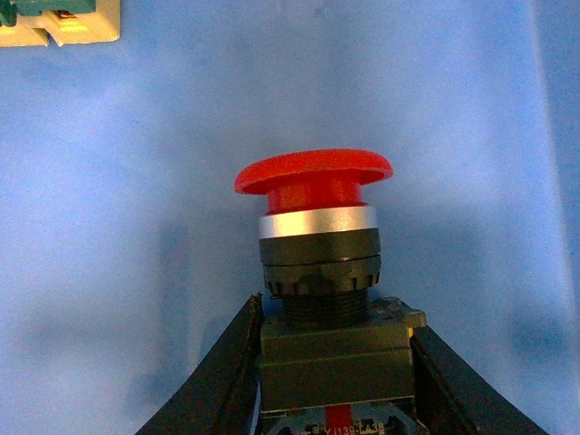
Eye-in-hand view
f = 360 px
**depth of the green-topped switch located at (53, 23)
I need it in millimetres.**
99 mm.

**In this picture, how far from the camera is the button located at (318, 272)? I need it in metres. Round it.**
0.08 m.

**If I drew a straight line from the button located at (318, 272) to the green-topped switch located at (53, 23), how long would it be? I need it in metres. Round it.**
0.10 m.

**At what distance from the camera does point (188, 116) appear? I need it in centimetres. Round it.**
11 cm.

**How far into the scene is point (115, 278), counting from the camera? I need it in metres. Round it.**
0.11 m.

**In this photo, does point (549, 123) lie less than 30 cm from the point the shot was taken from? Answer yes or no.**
Yes.

